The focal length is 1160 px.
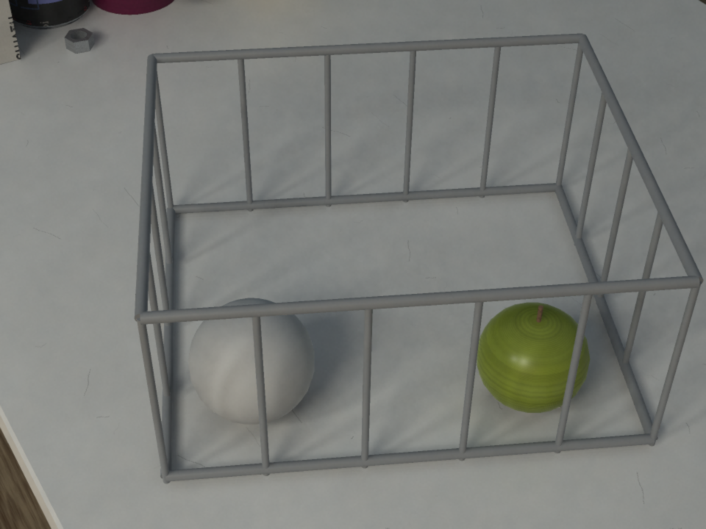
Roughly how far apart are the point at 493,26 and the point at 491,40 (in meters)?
0.253

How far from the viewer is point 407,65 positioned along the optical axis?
893 millimetres

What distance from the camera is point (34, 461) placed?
0.608 meters

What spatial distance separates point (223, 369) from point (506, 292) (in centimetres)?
15.1

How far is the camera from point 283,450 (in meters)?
0.615

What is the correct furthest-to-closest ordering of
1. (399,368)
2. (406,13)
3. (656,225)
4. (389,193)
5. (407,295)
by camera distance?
(406,13) → (389,193) → (399,368) → (656,225) → (407,295)

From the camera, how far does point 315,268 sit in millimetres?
721

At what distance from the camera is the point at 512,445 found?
2.002 ft

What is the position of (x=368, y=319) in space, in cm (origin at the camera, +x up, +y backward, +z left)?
(-2.5, -53.3, -0.7)

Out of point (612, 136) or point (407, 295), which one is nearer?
point (407, 295)

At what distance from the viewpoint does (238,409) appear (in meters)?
0.593

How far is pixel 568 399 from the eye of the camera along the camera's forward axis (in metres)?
0.586

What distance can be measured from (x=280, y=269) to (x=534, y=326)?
182 mm

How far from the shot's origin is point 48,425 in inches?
24.66

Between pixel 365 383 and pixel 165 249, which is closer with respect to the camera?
pixel 365 383

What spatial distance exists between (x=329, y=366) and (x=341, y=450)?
0.199ft

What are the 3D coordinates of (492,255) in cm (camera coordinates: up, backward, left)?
(0.6, -73.2, -8.8)

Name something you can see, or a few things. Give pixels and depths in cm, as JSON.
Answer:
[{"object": "ball", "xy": [234, 365], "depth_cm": 58.4}]
